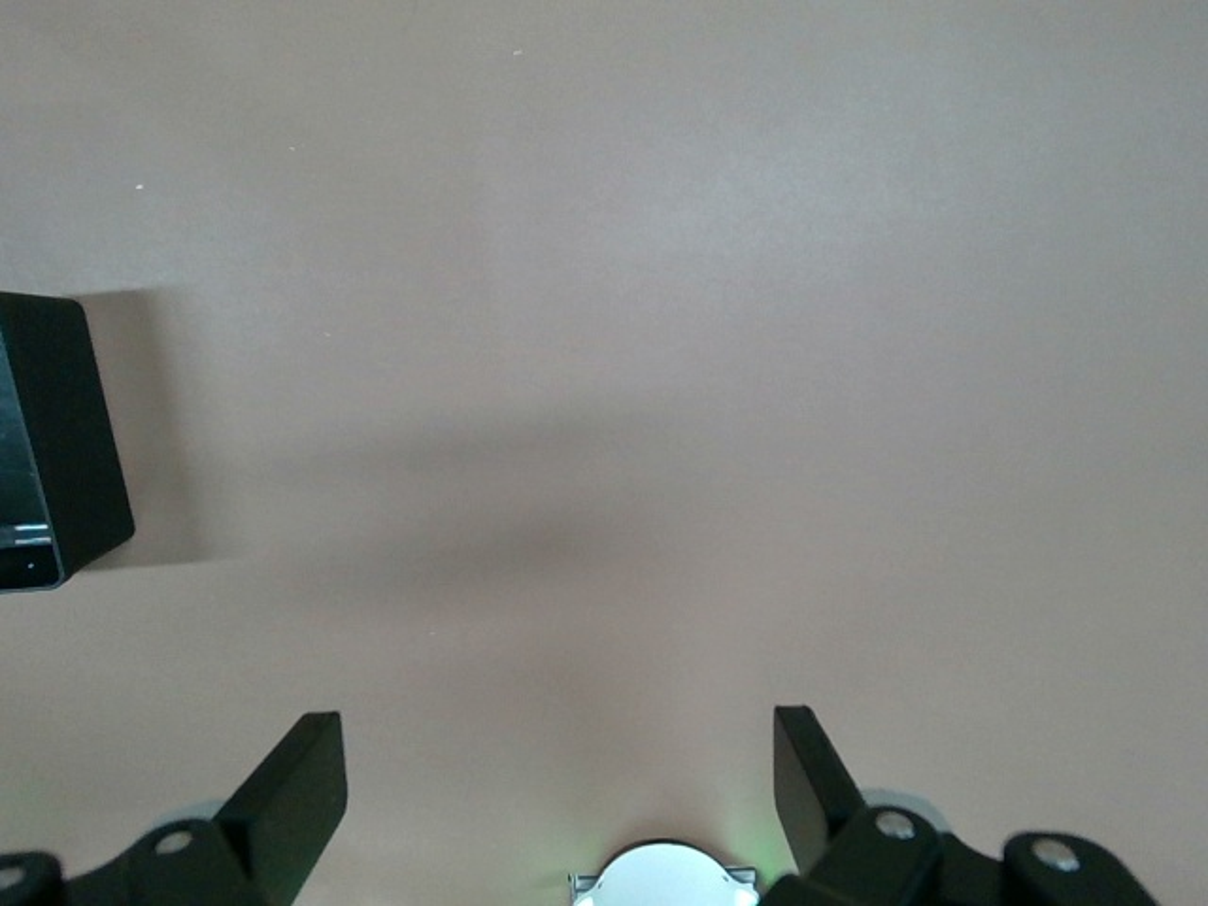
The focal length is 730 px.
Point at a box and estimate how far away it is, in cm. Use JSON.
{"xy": [59, 444], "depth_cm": 57.7}
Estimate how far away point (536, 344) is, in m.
0.625
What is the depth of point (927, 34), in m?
0.556
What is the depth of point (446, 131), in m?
0.591
